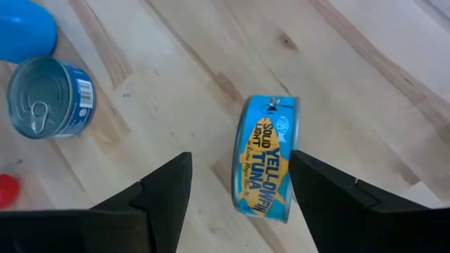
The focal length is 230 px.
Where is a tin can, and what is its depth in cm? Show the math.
Position in the image: (269, 121)
Edges: (258, 216), (271, 96)
Size in pixels = sqrt((271 - 258)^2 + (216 - 96)^2) = 121 px
Physical size ≈ 7.3 cm
Distance = focal length * physical size / size in pixels = 230 * 7.3 / 121 = 13.9 cm
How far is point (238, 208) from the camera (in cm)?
14.0
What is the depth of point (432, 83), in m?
0.175
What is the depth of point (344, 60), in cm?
19.1
